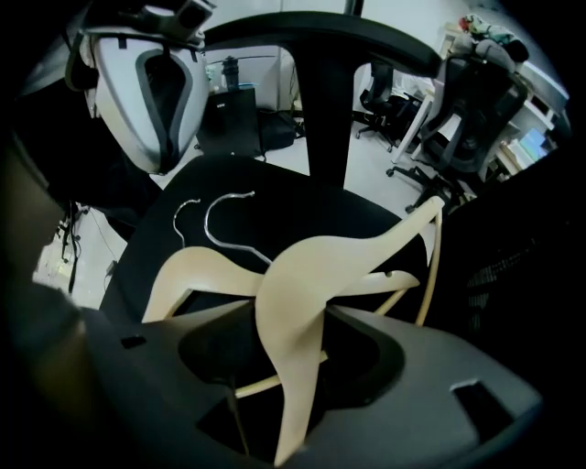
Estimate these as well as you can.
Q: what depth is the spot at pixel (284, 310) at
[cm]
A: About 8.9 cm.
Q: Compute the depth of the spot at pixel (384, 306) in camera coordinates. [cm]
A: 11.4 cm.
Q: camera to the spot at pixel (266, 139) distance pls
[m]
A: Close to 1.001 m.
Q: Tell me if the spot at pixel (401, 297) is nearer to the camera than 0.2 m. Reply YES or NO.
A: YES
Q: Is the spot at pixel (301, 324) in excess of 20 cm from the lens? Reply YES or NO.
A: NO
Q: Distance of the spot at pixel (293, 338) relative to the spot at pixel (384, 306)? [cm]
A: Best guess: 9.7 cm.
